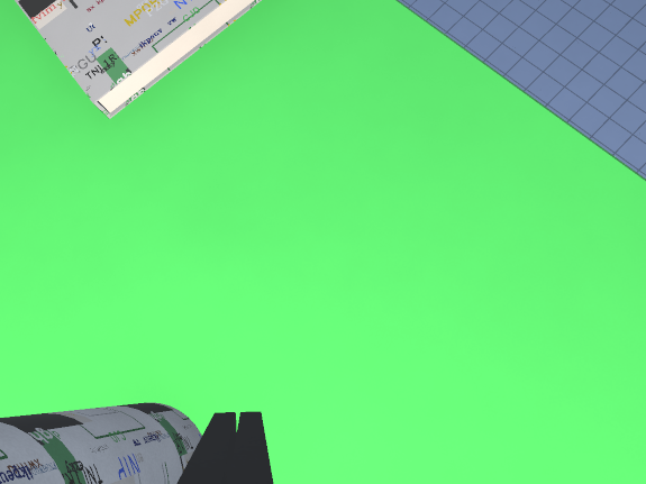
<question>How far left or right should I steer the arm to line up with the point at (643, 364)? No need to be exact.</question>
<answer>right by 15cm</answer>
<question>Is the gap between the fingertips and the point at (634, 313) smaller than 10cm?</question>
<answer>no</answer>
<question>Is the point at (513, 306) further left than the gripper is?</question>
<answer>no</answer>
